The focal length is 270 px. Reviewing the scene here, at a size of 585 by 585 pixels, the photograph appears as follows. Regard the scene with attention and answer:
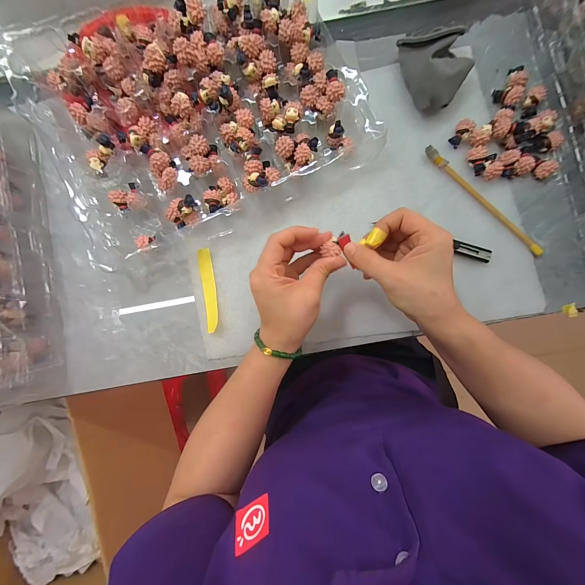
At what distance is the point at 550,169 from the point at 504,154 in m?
0.056

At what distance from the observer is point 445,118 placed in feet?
1.115

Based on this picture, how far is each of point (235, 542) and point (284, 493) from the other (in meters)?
0.043

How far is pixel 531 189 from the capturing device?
1.089 feet

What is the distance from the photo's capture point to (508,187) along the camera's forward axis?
0.329 m

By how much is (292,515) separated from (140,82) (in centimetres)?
44.8

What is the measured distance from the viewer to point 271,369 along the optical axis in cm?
25.0

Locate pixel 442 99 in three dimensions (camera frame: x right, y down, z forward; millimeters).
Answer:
(174, -224, 310)

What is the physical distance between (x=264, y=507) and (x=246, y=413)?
7.9 cm

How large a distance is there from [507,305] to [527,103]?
9.94 inches

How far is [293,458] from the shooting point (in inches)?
8.95

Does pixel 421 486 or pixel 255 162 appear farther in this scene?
pixel 255 162

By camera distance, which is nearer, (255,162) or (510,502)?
(510,502)

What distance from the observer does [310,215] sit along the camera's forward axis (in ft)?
1.101

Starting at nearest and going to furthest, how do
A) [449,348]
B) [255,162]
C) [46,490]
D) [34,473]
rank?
[449,348], [255,162], [34,473], [46,490]

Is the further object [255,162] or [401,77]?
[401,77]

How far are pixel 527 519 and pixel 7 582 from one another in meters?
0.869

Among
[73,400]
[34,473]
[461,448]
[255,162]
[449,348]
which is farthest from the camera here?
[34,473]

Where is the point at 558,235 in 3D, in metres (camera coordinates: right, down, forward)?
(0.332, -0.072, 0.334)

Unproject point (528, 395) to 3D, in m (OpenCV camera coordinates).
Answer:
(0.212, 0.093, 0.241)

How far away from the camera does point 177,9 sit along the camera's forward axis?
303 mm

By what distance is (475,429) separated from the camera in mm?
207

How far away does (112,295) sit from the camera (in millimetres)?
336
